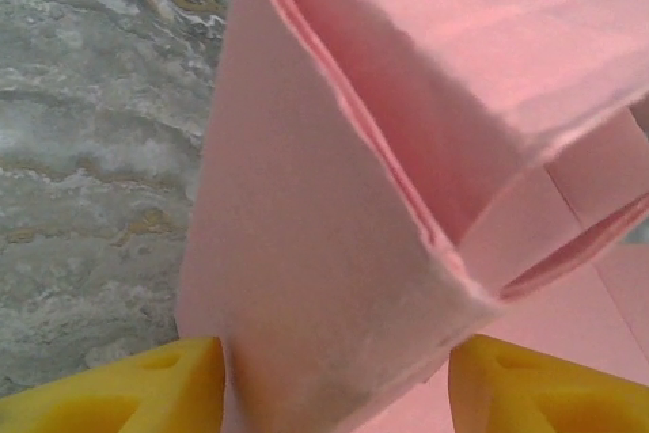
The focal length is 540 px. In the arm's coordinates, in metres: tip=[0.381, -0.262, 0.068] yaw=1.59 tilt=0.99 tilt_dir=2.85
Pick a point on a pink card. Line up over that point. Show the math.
Pink card: at (427, 148)
Going straight down, the gripper lands at: (253, 387)
Offset right in the image ≈ -0.015 m, after correcting for the viewing angle (in raw pixels, the point is right of the landing spot)
Offset up in the image ≈ 0.014 m
Image right, in the arm's axes = (cos(yaw), sin(yaw)) = (cos(1.59), sin(1.59)) = (-0.019, 1.000)
Image up, in the arm's axes = (-sin(yaw), cos(yaw)) = (-1.000, -0.019)
Move = offset right × image right + offset up × image up = -0.015 × (-0.019, 1.000) + 0.014 × (-1.000, -0.019) = (-0.014, -0.015) m
New position = tip + move = (0.381, -0.262) + (-0.014, -0.015) = (0.367, -0.277) m
Length of the move = √((-0.014)² + (-0.015)²) = 0.021 m
Already lined up (within 0.02 m)? 0.021 ≥ 0.02, so no
